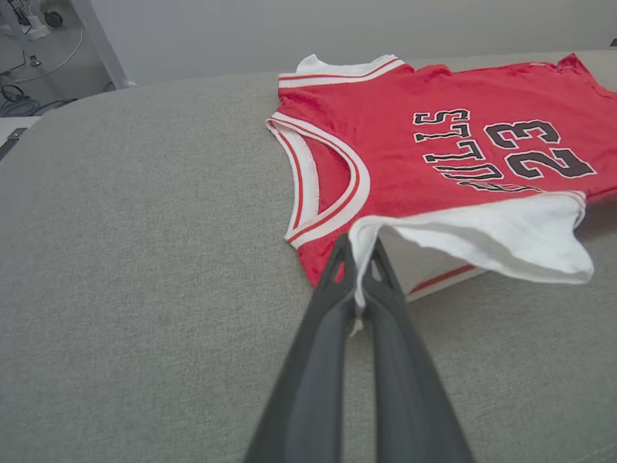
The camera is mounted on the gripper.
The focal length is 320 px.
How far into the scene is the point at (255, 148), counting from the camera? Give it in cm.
31.9 cm

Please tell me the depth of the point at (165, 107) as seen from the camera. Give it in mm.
383 mm

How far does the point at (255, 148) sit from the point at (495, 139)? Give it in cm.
24.7 cm

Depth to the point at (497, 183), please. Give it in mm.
264 mm

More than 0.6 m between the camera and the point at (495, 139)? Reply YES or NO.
NO

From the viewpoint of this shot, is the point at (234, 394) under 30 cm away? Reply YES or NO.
YES

